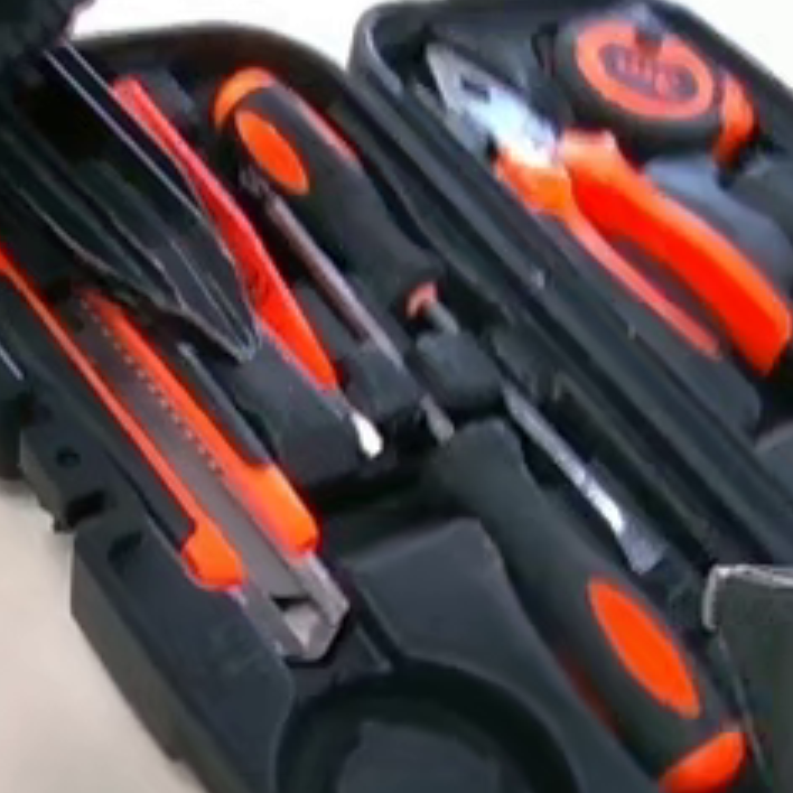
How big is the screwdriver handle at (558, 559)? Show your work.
Physical span ≈ 9.3 cm
Endpoints: (462, 427), (726, 792)
Apparent span = √((726 - 462)² + (792 - 427)²) = 450 px
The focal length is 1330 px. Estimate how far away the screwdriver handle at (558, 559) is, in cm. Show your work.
Distance from the camera = focal length × physical span / apparent span = 1330 × 9.3 / 450 = 27.5 cm
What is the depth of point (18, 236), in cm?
28.6
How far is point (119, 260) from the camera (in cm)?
27.8
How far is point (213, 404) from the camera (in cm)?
27.5
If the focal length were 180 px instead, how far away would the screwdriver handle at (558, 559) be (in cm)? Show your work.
Distance from the camera = focal length × physical span / apparent span = 180 × 9.3 / 450 = 3.7 cm
